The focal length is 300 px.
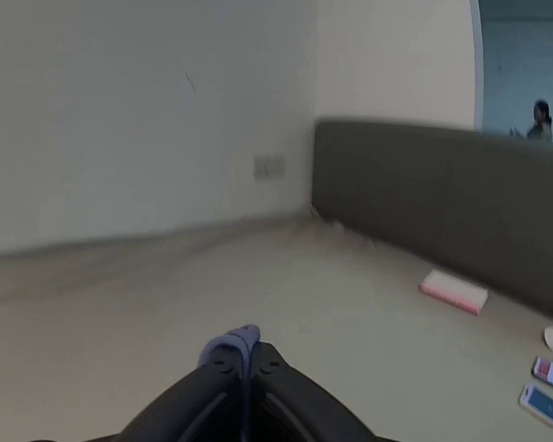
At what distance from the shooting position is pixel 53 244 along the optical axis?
3.143 ft

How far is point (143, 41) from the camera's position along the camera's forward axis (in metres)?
0.94

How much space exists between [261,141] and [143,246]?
0.72 meters

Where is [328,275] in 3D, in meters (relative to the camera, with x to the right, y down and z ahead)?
(0.168, 0.174, 0.928)

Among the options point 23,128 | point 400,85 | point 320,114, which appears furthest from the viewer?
point 320,114

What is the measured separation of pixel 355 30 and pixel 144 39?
3.061 feet

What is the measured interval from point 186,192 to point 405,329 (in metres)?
0.99

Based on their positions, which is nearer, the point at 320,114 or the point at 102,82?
the point at 102,82

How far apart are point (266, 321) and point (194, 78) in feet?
3.23

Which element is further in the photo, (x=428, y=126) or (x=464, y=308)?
(x=428, y=126)

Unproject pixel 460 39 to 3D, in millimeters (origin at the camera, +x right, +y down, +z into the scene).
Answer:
(674, -641, 802)

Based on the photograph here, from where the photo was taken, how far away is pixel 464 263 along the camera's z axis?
894 millimetres

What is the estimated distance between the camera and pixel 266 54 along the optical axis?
4.097 ft

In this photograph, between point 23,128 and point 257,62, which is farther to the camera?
point 257,62

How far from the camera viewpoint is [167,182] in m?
1.17

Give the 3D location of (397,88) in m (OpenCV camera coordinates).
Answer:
(0.509, -0.540, 1.083)

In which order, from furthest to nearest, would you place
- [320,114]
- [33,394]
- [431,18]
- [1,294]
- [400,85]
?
1. [320,114]
2. [400,85]
3. [431,18]
4. [1,294]
5. [33,394]

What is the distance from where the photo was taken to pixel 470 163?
830 mm

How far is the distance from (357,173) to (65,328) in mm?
1219

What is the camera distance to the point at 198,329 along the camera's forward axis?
645 mm

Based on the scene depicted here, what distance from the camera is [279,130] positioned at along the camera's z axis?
55.37 inches

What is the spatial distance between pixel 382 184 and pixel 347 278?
1.535 feet

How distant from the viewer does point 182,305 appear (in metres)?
0.73
